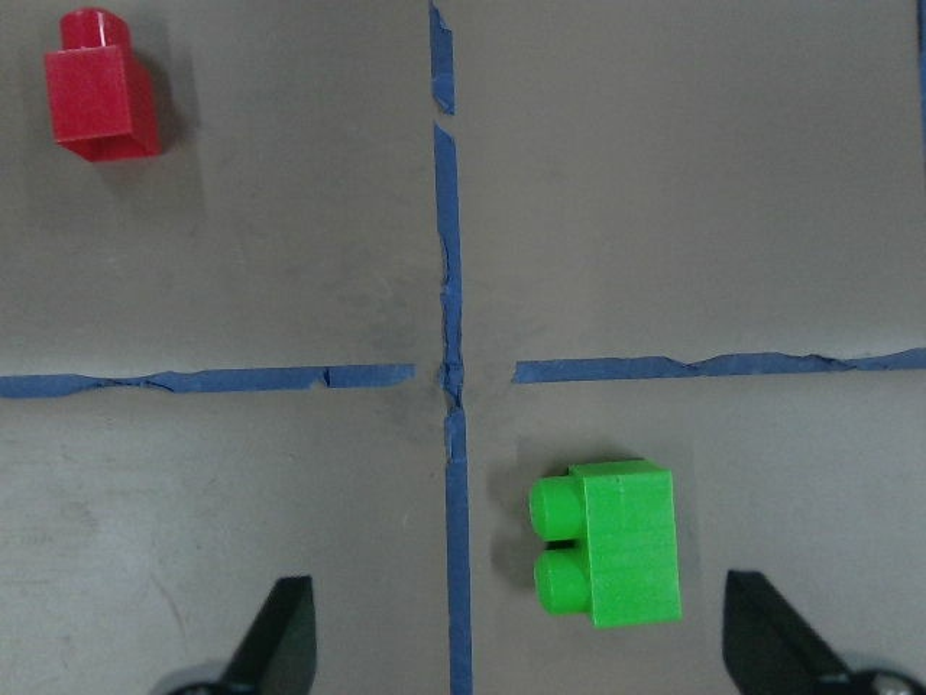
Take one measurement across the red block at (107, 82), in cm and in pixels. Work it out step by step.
Physical span: about 4.0 cm
Edge pixels: (47, 91), (149, 77)
Span in pixels = sqrt((149 - 47)^2 + (91 - 77)^2) = 103 px
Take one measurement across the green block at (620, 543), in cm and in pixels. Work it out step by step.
Physical span: about 6.0 cm
Edge pixels: (548, 549), (677, 540)
Span in pixels = sqrt((677 - 548)^2 + (549 - 540)^2) = 129 px
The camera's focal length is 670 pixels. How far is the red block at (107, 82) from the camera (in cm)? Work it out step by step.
Distance from the camera = focal length * physical span / span in pixels = 670 * 4.0 / 103 = 26.0 cm
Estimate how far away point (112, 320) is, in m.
0.30
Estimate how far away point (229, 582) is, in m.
0.30
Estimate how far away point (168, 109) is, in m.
0.30
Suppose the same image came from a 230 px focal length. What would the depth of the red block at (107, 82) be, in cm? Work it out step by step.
Distance from the camera = focal length * physical span / span in pixels = 230 * 4.0 / 103 = 8.9 cm
